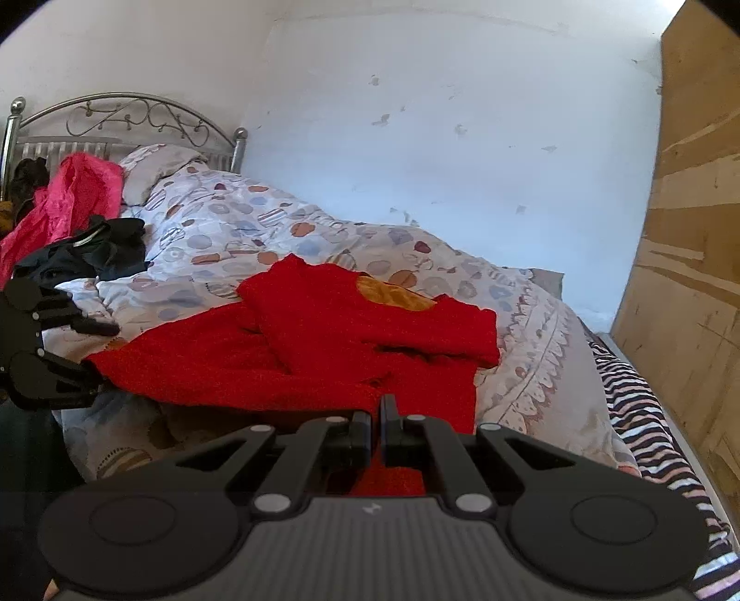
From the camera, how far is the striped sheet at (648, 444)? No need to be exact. 15 in
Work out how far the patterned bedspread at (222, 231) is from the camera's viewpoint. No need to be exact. 28 in
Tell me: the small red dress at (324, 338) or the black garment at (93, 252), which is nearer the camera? the small red dress
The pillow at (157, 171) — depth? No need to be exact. 34 in
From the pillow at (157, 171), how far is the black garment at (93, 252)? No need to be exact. 19 in
